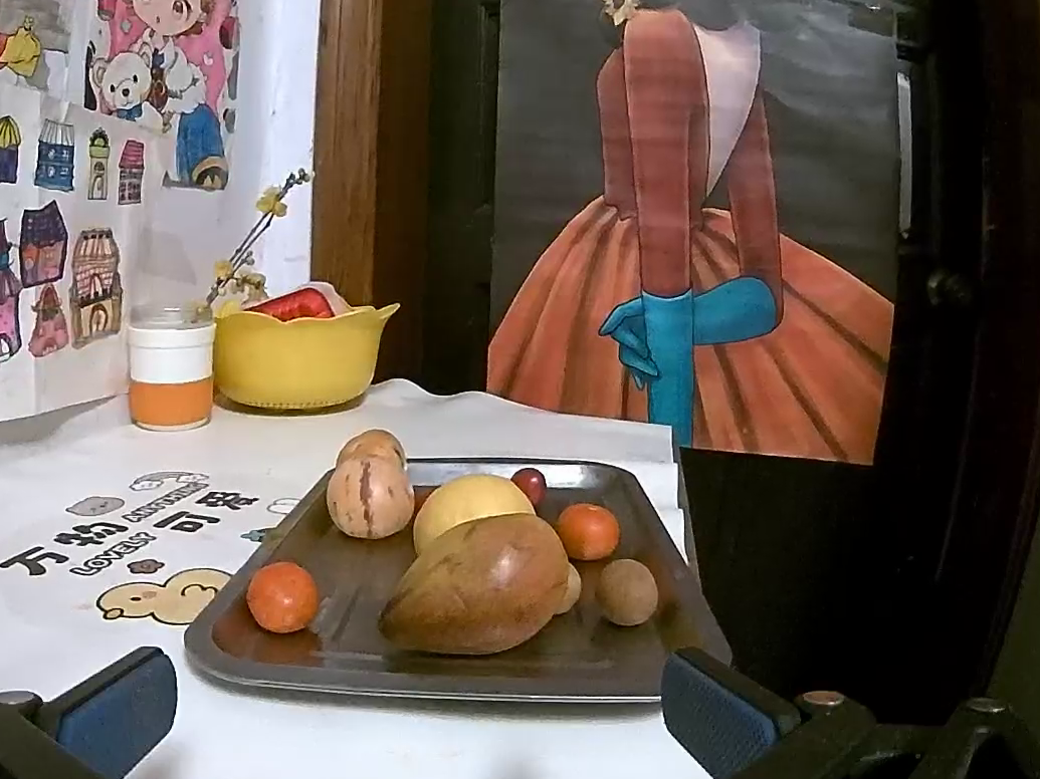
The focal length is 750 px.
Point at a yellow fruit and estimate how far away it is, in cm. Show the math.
Location: (462, 499)
Endpoints: (414, 524), (517, 487)
Size in pixels = √((517 - 414)² + (524 - 487)²) = 109 px
Actual size ≈ 5.0 cm
Distance = focal length × actual size / size in pixels = 750 × 5.0 / 109 = 34.4 cm
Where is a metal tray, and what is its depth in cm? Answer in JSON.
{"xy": [580, 658], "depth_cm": 28.7}
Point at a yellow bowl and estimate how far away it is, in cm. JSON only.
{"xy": [272, 363], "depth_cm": 70.4}
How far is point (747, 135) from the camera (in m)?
0.91
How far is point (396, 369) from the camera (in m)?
0.99
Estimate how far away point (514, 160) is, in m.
1.00
